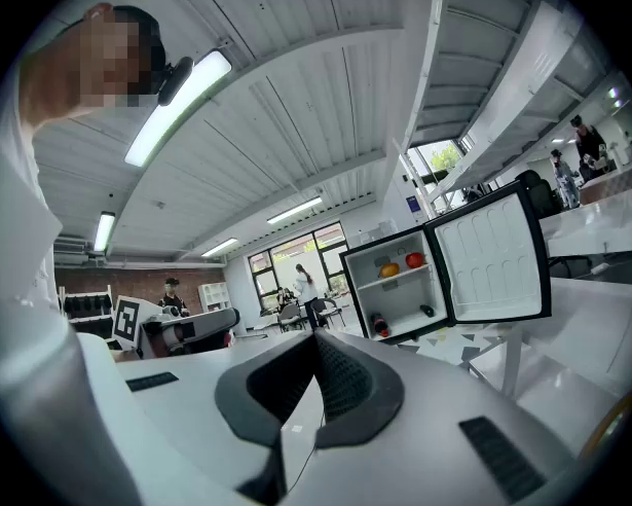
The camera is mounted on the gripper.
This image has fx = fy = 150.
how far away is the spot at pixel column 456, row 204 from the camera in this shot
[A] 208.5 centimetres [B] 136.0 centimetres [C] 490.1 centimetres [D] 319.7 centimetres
D
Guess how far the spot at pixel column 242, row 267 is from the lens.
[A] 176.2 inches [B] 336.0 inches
A
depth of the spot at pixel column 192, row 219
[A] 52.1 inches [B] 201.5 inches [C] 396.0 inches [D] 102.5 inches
D
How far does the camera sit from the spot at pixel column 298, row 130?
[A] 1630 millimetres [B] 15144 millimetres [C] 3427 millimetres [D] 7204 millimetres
A
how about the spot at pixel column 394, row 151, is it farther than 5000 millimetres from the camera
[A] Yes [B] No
B
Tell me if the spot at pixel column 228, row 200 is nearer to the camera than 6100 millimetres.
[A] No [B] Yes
B
